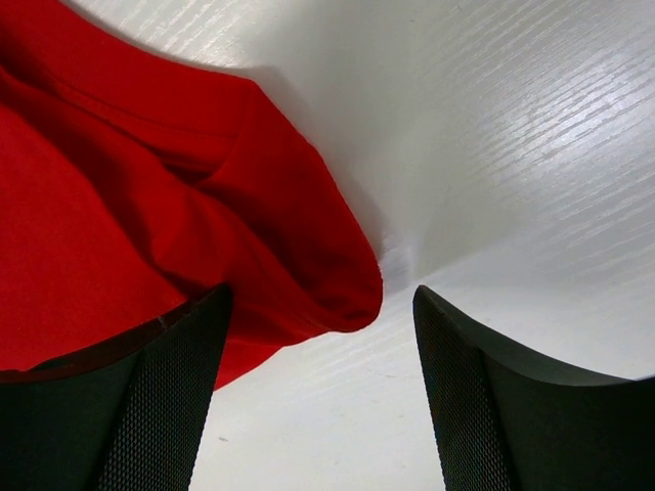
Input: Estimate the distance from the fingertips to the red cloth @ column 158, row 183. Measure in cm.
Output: I'd put it at 6.8 cm.
